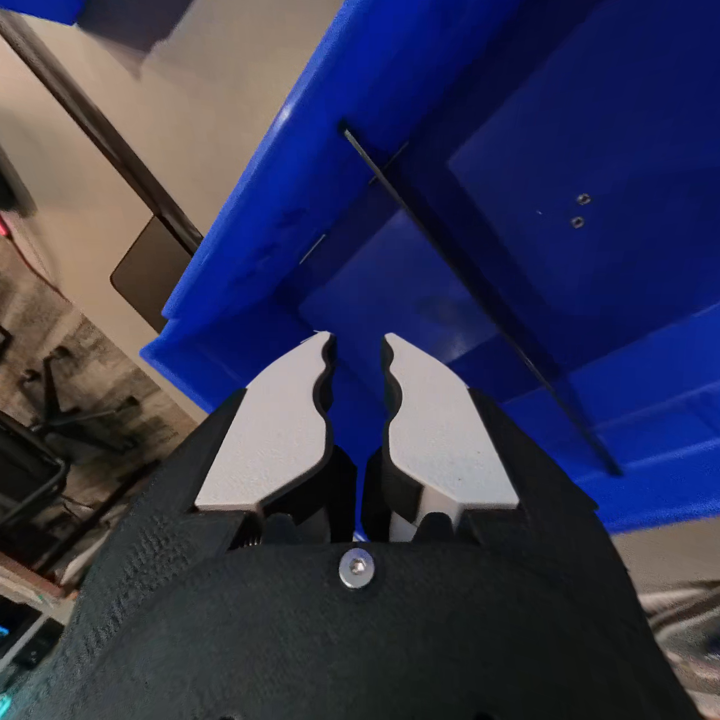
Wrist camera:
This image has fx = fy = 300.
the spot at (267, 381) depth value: 9.7 centimeters
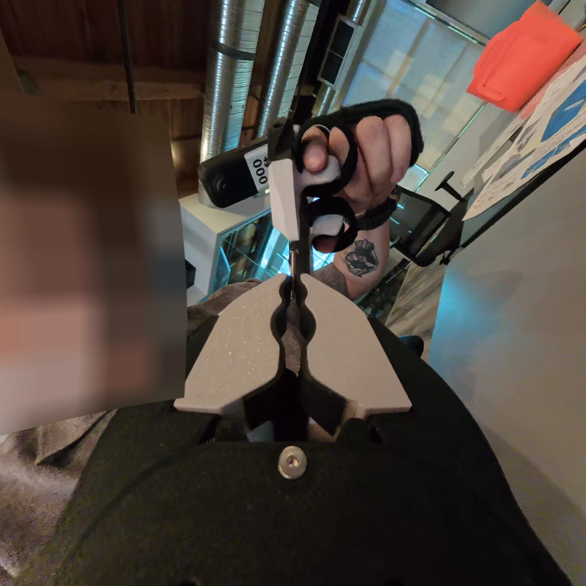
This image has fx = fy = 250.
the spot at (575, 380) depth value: 15.0 centimeters
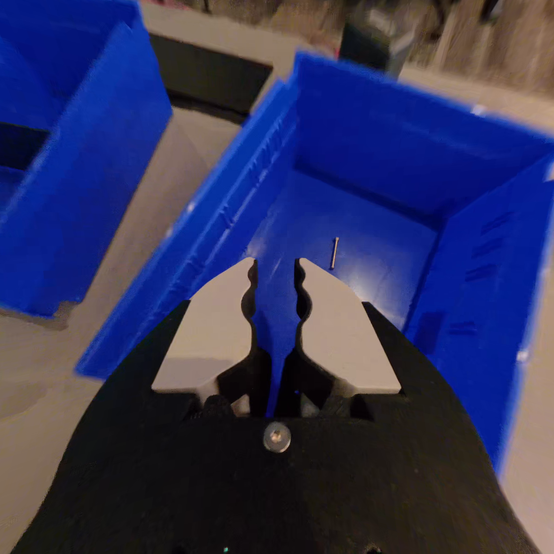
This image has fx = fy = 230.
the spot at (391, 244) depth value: 25.1 centimeters
